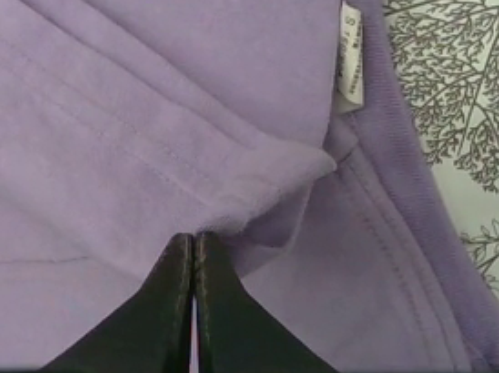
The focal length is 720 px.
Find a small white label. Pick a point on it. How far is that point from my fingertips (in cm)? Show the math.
Where the fingertips would meet: pixel (194, 249), depth ≈ 14.9 cm
Small white label: pixel (348, 102), depth ≈ 20.6 cm
Ahead = object depth − fingertip depth = 20.6 − 14.9 = 5.7 cm
Right of the fingertips ≈ 4.4 cm
Down from the fingertips ≈ -3.5 cm
Distance = √(ahead² + right² + down²) = √(5.7² + 4.4² + (-3.5)²) = 8.0 cm
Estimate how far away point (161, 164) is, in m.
0.217
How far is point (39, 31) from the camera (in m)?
0.232
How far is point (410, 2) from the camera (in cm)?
20.2
